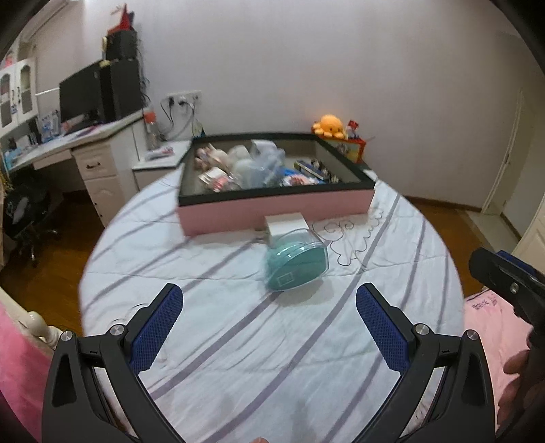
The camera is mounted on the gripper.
Operator: Distance of the small white box at <285, 223> relative to the round striped table at <238, 341>, in mm? A rough figure will do. Tell me briefly.
Robot: Roughly 150 millimetres in a straight line.
Operator: Estimate the camera's range to the small white box at <285, 223>. Measure in mm. A rough figure will do. Tell me briefly.
Robot: 261 millimetres.
Operator: Which would the camera see as farther away: the round striped table at <238, 341> or point <161, 260>? Answer in a sentence.
Robot: Point <161, 260> is the farther one.
Operator: What's the camera's distance to point <430, 276>, in mm? A rough figure will do. Tell me briefly.
Robot: Around 217 millimetres.
Operator: Is it more than 100 millimetres from the camera to point <185, 224>? Return a boolean.
Robot: True
Operator: Can you tell how far point <424, 95> is from the camera, in mm? A rough figure will do. Tell me briefly.
Robot: Close to 1048 millimetres.
Operator: What is the distance between the camera and point <174, 360>, in mm? A rough figure will do. Tell me briefly.
Robot: About 140 millimetres from the camera.
Operator: Check: point <279, 377> nearer than 90 millimetres to camera? Return a boolean.
Robot: False
